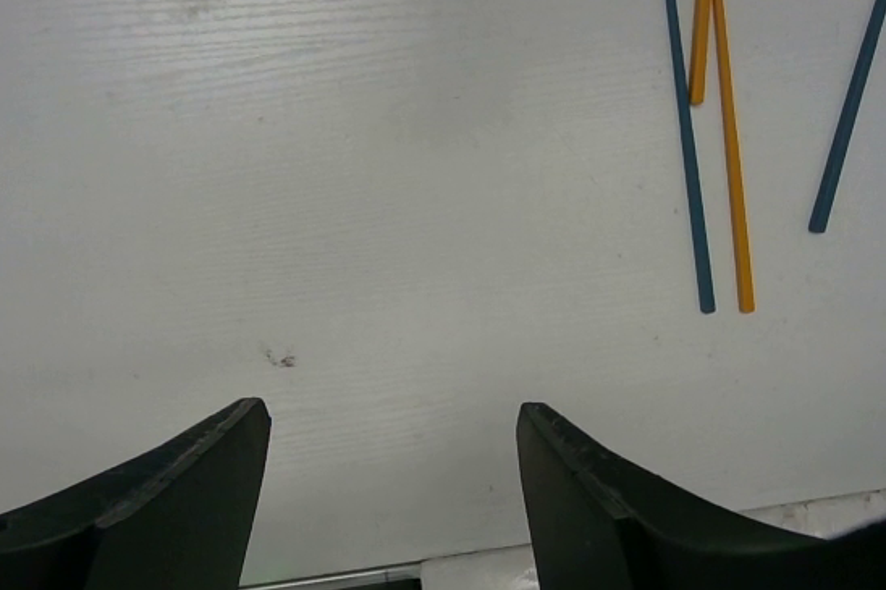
In a per-half count of items, which half's total, left or right, does the orange chopstick at pixel 738,214 not add to?
Answer:
left
With x increasing rightward, is the step dx from the image centre to the orange chopstick at pixel 738,214 positive?
Answer:
yes
With the picture turned half a revolution, where would the blue chopstick at pixel 838,149 lie relative to the gripper, right or left?
Answer:
left
